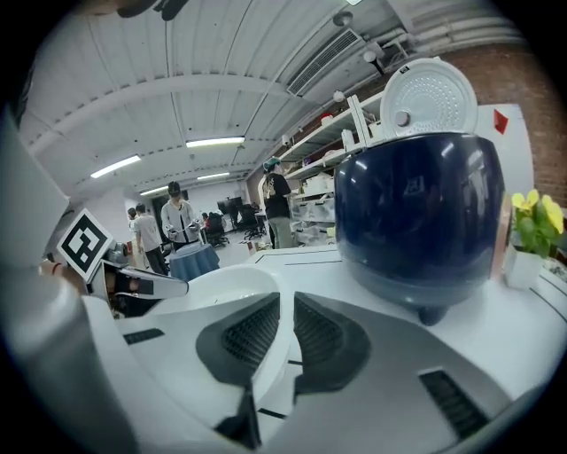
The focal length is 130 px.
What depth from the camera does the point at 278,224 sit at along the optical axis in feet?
5.66

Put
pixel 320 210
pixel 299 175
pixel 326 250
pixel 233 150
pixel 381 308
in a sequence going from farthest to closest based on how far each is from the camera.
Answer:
pixel 233 150
pixel 299 175
pixel 320 210
pixel 326 250
pixel 381 308

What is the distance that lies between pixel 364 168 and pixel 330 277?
0.739 ft

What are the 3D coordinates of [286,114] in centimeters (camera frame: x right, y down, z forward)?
(0.2, -244.6, 238.2)

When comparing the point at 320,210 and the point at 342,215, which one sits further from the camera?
the point at 320,210

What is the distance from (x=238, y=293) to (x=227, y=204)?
226.48 inches

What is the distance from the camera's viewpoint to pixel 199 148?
2773mm

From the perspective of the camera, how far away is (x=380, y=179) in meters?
0.11

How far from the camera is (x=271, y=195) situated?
164.7cm

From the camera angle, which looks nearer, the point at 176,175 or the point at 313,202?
the point at 313,202

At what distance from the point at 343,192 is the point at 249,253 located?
2.59 m

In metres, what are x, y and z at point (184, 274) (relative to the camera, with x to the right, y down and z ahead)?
(-1.032, 0.472, 1.123)

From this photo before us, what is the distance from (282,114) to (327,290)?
10.892ft

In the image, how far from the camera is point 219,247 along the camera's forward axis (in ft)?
12.63

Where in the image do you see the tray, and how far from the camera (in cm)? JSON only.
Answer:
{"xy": [222, 293], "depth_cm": 17.5}

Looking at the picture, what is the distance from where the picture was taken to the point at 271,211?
1684 mm

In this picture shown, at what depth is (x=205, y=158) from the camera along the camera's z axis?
11.156ft

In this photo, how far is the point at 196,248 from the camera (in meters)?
1.31
